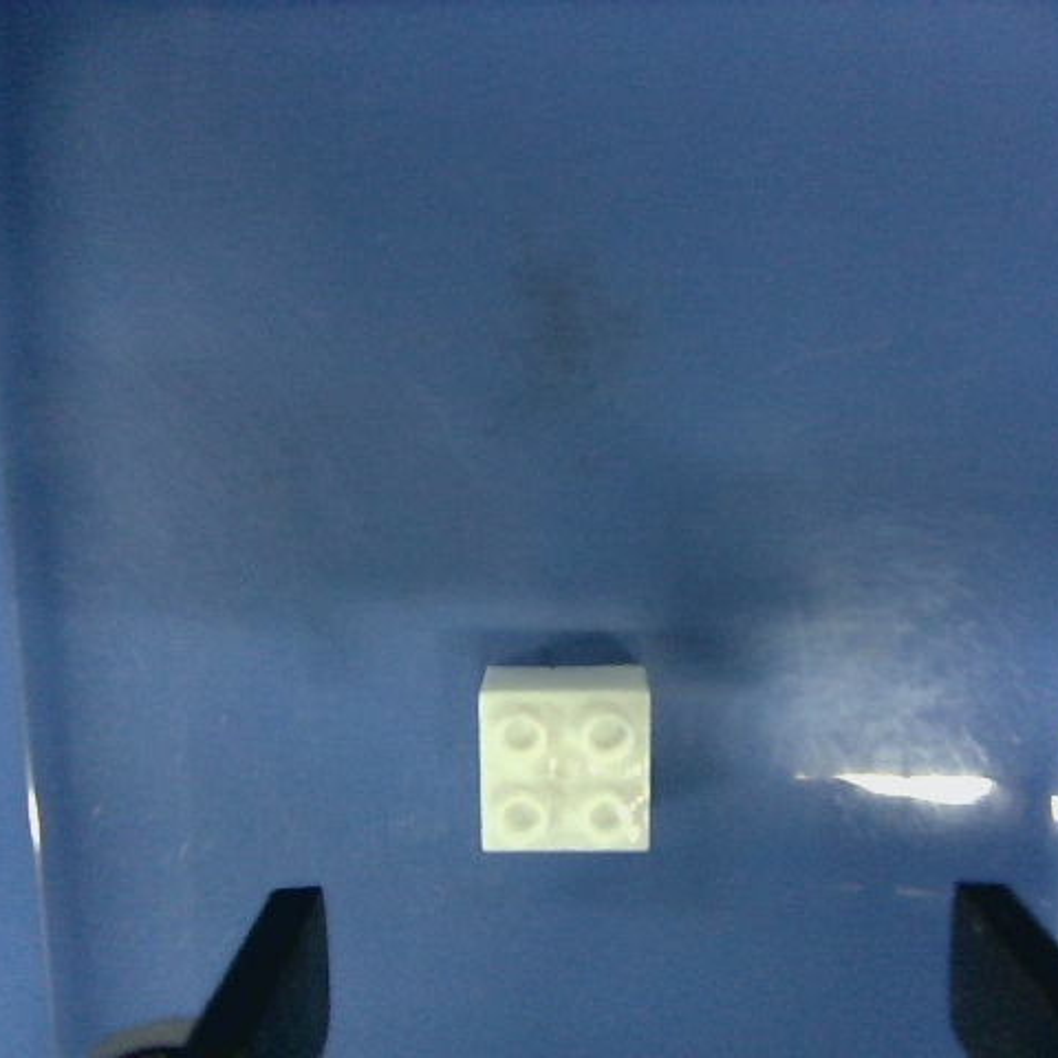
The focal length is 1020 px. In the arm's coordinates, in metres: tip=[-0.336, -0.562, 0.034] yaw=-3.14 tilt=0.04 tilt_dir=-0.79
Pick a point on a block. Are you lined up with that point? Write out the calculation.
Block: at (565, 732)
Spot straight below the gripper: (635, 821)
Gap right in the image ≈ -0.013 m
Gap up in the image ≈ 0.017 m
Image right, in the arm's axes = (cos(yaw), sin(yaw)) = (cos(-3.14), sin(-3.14)) = (-1.000, -0.002)
Image up, in the arm's axes = (-sin(yaw), cos(yaw)) = (0.002, -1.000)
Move = gap right × image right + gap up × image up = -0.013 × (-1.000, -0.002) + 0.017 × (0.002, -1.000) = (0.013, -0.017) m
New position = tip + move = (-0.336, -0.562) + (0.013, -0.017) = (-0.323, -0.579) m
Length of the move = √(0.013² + (-0.017)²) = 0.021 m
Lined up (within 0.02 m)? 0.021 ≥ 0.02, so no
